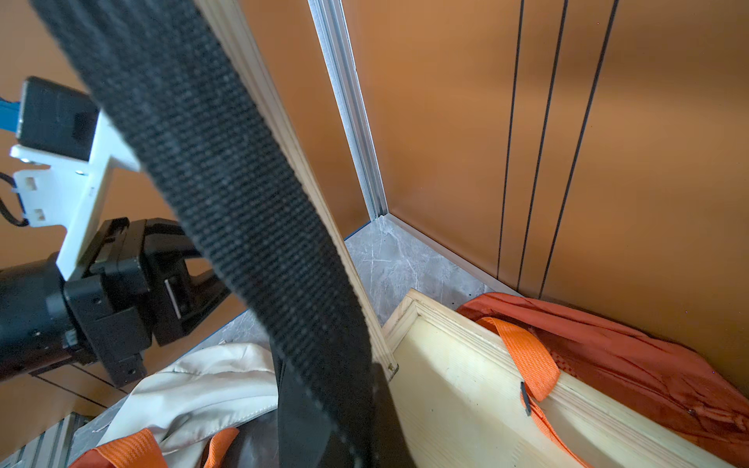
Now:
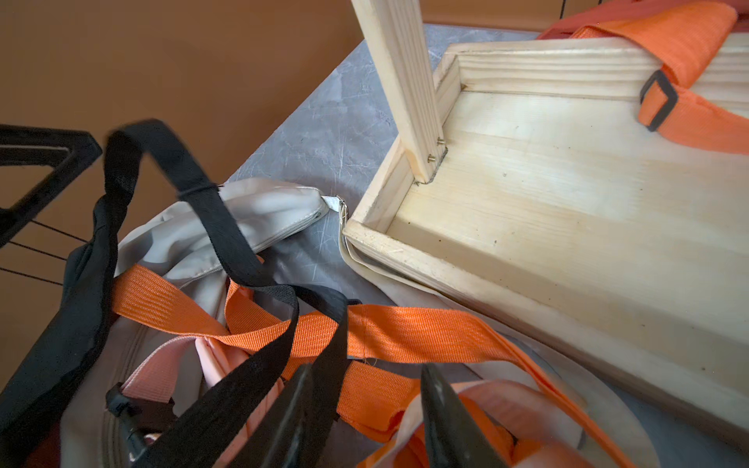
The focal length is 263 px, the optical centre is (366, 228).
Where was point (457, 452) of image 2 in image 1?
on the gripper
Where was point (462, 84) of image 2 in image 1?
[418, 314]
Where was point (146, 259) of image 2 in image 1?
[155, 423]
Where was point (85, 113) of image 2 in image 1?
hidden
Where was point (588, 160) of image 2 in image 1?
[487, 422]
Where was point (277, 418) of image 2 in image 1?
on the gripper
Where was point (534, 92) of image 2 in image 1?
[463, 343]
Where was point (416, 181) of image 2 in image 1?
hidden
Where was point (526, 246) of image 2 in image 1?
out of view
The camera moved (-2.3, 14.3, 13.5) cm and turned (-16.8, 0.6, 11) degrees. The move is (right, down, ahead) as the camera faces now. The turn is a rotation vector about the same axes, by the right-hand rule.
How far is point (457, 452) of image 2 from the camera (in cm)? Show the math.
Match in image 1: it moves with the camera, so can't triangulate
Depth by eye ≈ 6.1 cm
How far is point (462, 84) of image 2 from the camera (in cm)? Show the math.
Match in image 1: (418, 314)
Lens distortion: small, but non-square pixels can throw off triangulation
Depth by eye ≈ 31.2 cm
